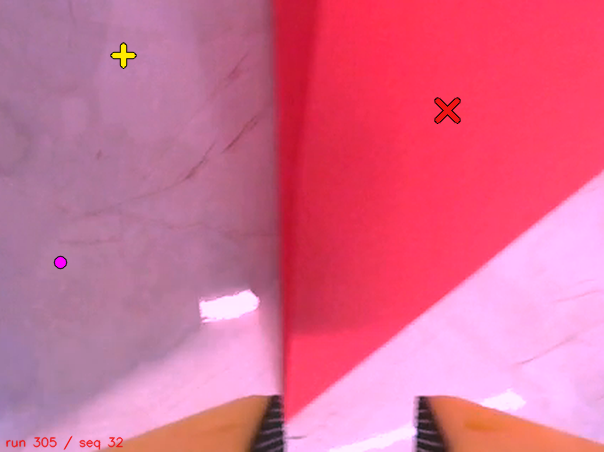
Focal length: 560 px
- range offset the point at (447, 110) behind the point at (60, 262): 2.1 centimeters.
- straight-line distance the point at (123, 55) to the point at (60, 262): 3.5 centimeters.
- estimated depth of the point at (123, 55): 8.7 centimeters.
